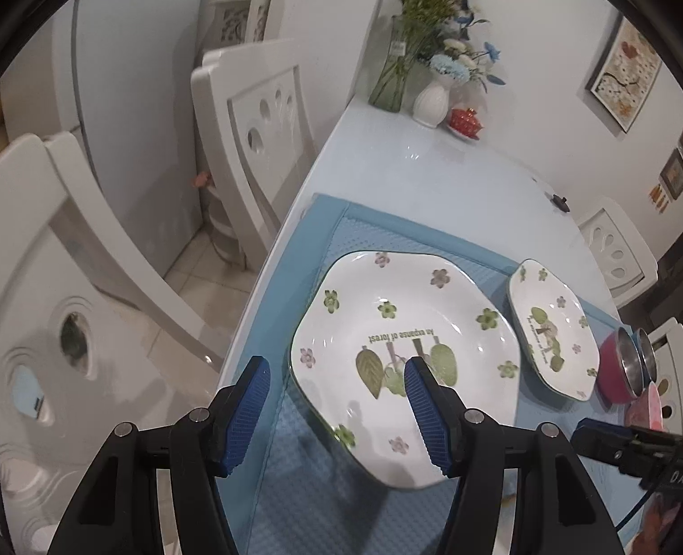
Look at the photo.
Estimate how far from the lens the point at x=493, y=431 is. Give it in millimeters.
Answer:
Along the camera's viewing axis, the point at x=493, y=431 is 63 mm out.
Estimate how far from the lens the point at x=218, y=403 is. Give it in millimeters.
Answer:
Along the camera's viewing axis, the point at x=218, y=403 is 79 mm out.
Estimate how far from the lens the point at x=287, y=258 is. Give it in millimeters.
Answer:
Along the camera's viewing axis, the point at x=287, y=258 is 239 mm out.
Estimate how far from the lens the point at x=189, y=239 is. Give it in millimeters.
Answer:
Along the camera's viewing axis, the point at x=189, y=239 is 1067 mm out.
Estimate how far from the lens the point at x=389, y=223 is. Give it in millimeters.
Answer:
Along the camera's viewing axis, the point at x=389, y=223 is 307 mm out.
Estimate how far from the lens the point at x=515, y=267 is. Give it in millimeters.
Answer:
Along the camera's viewing axis, the point at x=515, y=267 is 329 mm out.
